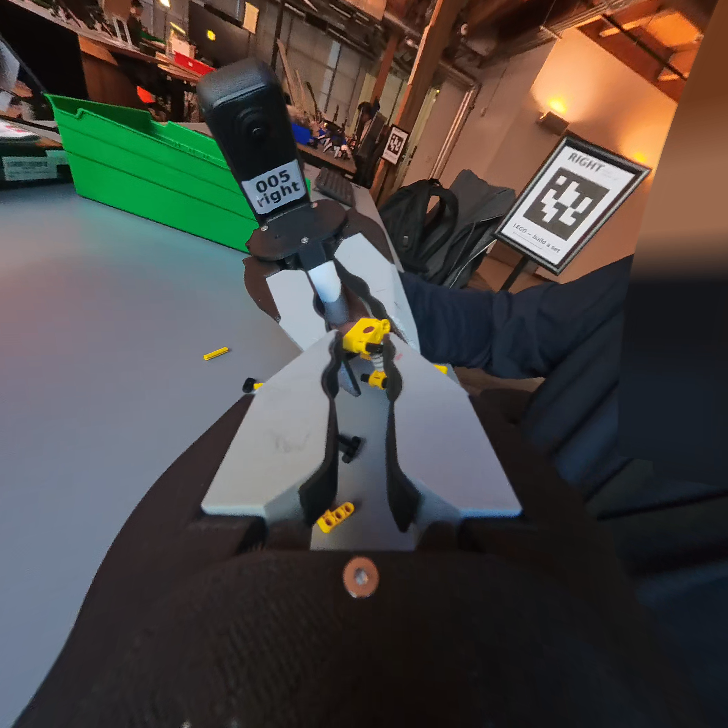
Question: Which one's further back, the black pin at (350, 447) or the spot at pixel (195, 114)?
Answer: The spot at pixel (195, 114) is deeper.

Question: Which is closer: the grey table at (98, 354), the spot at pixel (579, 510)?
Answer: That's the spot at pixel (579, 510).

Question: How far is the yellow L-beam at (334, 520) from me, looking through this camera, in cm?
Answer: Estimated at 19.2 centimeters.

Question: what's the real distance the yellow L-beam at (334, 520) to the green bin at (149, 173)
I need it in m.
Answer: About 0.466 meters, straight-line.

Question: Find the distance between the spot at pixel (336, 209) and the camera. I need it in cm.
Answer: 21.7 centimeters or so.

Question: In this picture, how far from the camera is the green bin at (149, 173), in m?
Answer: The depth is 0.387 meters.

